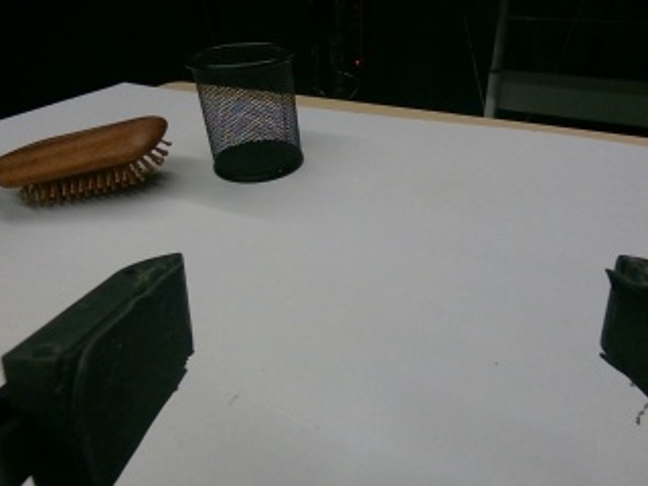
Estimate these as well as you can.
(1) how far past the spot at (158, 132) is the spot at (458, 33), depth-wise
Use metres.
Solution: 1.26
(2) Compute the depth of the spot at (106, 122) in camera coordinates. Use metres.
Solution: 0.55
(3) depth of the spot at (559, 98)
Use metres.
Solution: 1.53
(4) Would you say the spot at (310, 67) lies more than 3 meters from where the camera is?
Solution: no
(5) Is the spot at (574, 466) less than 0.34 meters out from the lens?
Solution: yes
(6) How long would a straight line from the spot at (574, 466) to the spot at (158, 132) be? Use metres.
Solution: 0.36
